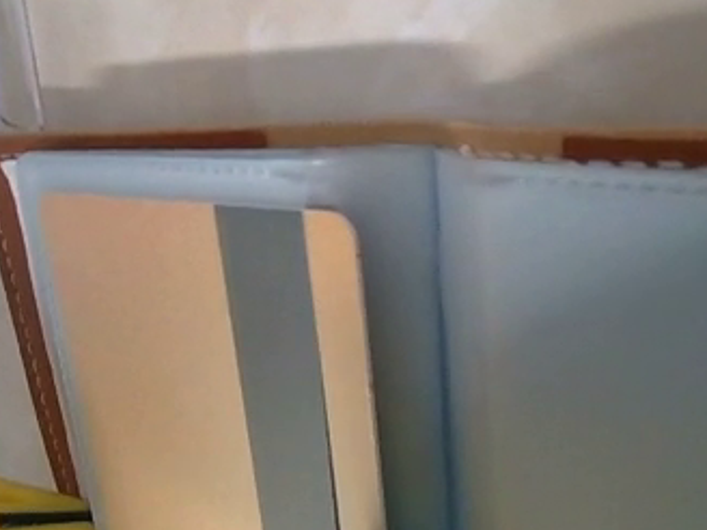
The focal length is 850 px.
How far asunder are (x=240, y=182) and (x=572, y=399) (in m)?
0.042

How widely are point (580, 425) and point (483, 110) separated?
0.034 m

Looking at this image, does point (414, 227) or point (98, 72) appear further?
point (98, 72)

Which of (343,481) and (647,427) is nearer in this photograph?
(647,427)

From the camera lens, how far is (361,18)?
9.5 cm

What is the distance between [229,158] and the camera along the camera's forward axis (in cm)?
9.3

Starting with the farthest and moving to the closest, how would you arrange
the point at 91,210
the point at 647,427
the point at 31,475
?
the point at 31,475
the point at 91,210
the point at 647,427

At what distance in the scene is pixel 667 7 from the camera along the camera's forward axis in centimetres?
7.4

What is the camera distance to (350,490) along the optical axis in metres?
0.089

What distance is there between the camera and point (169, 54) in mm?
116

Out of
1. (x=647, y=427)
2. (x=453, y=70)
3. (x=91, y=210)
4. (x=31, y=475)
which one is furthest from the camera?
(x=31, y=475)

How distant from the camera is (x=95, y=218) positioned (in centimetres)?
11.0

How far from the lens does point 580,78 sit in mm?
81

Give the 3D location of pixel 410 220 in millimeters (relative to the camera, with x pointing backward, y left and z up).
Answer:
(-82, -6, 4)

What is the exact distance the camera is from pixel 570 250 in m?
0.071

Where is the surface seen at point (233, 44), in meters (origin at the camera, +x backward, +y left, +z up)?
(-0.108, 0.015, 0.028)

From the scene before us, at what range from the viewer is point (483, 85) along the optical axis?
0.287 feet

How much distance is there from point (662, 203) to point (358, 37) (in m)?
0.043

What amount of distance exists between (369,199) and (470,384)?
0.020 meters

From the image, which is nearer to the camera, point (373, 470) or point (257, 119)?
point (373, 470)

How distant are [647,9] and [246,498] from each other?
6.9 cm

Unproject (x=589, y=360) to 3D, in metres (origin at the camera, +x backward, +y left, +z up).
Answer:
(-0.071, -0.020, -0.008)
